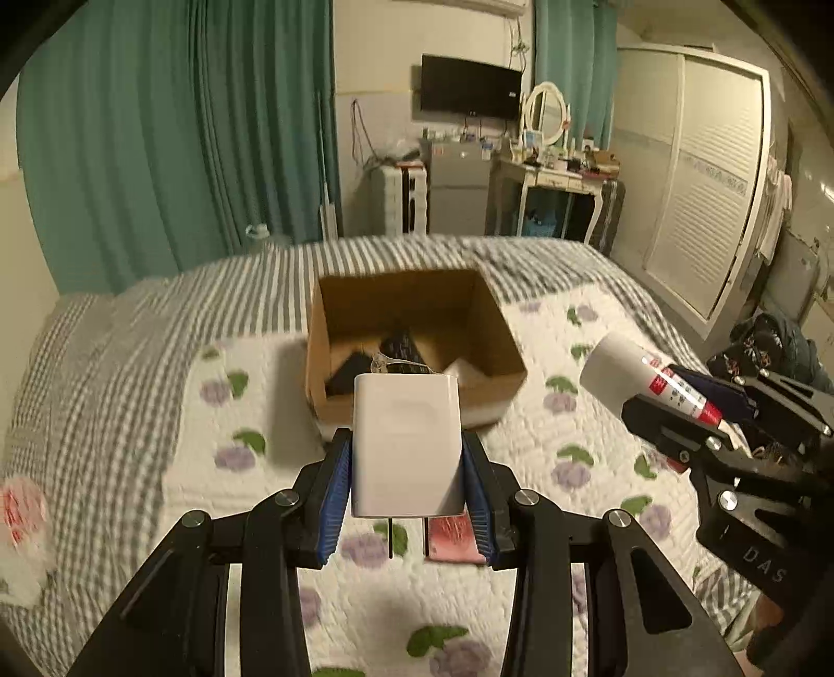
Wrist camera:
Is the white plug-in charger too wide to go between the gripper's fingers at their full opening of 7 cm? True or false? false
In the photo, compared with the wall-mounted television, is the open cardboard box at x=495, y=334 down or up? down
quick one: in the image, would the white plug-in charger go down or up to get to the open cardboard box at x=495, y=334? up
